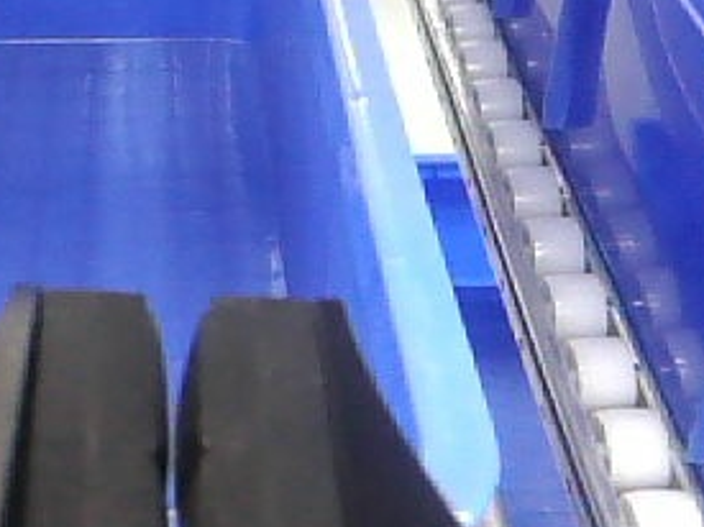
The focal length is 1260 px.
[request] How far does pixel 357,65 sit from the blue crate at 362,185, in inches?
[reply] 2.1
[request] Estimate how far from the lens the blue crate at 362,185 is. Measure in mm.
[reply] 330
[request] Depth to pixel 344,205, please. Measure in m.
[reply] 0.358
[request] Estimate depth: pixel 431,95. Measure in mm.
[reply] 693
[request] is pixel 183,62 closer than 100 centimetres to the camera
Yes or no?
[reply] Yes
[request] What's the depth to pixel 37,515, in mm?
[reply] 91
